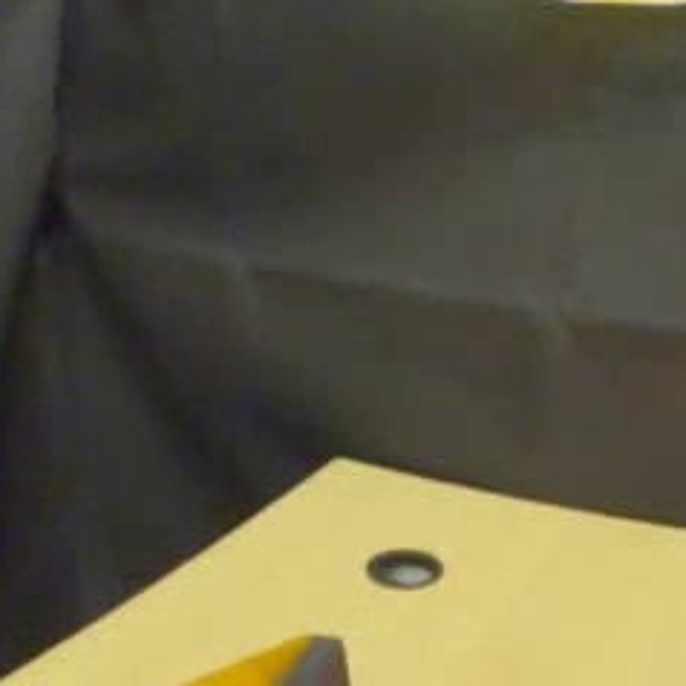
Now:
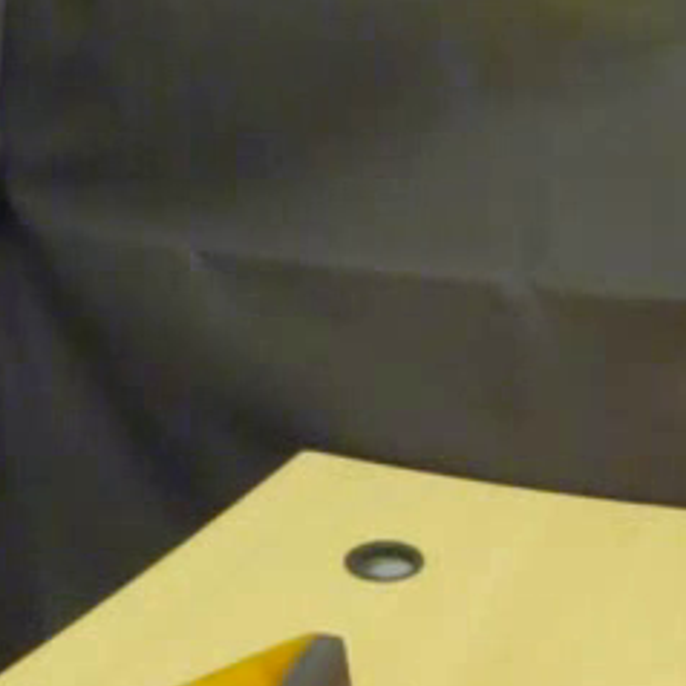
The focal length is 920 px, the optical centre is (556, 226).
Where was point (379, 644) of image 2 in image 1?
[383, 649]
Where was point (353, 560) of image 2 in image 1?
[374, 567]
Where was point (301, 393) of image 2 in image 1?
[341, 405]
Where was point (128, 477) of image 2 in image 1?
[171, 480]
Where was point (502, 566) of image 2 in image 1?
[517, 578]
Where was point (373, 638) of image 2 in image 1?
[377, 643]
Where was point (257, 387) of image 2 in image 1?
[299, 398]
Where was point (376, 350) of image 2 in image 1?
[410, 366]
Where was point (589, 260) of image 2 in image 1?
[618, 289]
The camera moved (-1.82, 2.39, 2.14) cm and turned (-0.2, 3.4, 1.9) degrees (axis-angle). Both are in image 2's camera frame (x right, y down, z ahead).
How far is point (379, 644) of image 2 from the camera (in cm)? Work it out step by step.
In image 1: (383, 649)
Lens distortion: too large to triangulate
Depth by eye ≈ 51.7 cm
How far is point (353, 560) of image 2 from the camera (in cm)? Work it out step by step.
In image 1: (374, 567)
Lens distortion: too large to triangulate
Depth by eye ≈ 61.9 cm
